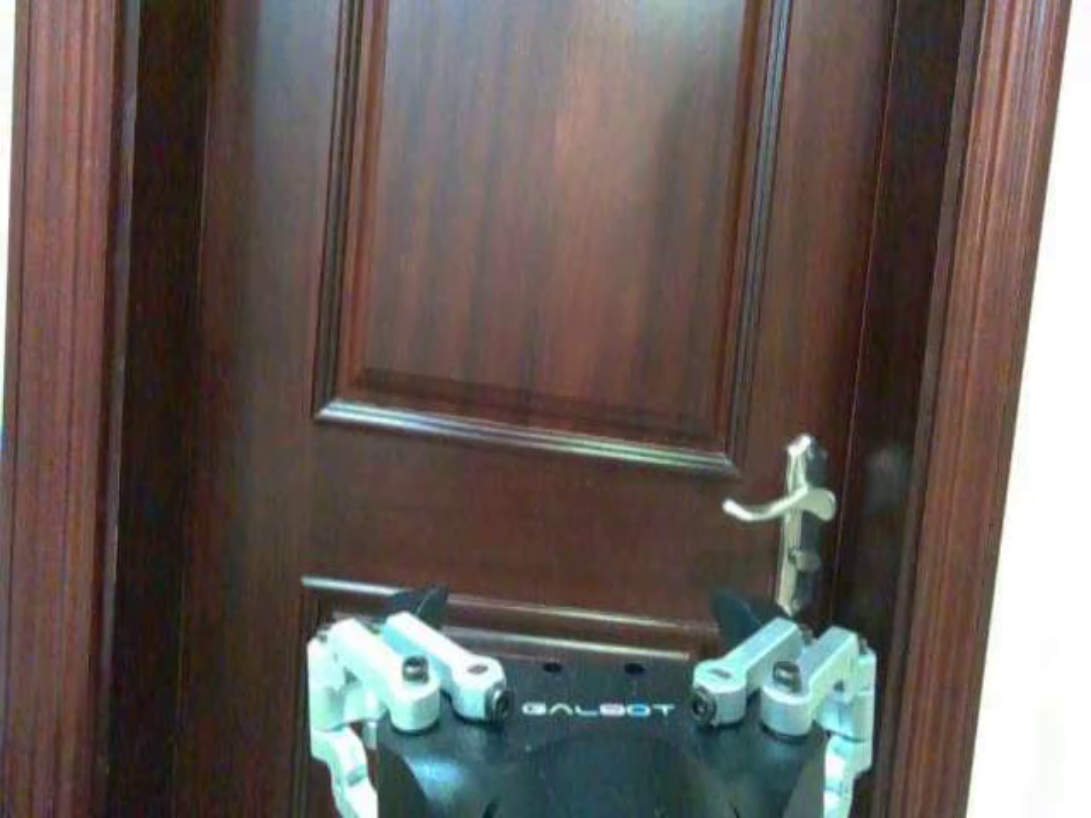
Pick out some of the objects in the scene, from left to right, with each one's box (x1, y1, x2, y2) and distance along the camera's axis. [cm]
brown wooden door: [177, 0, 893, 815], 56.3 cm
silver door handle: [723, 435, 837, 615], 54.2 cm

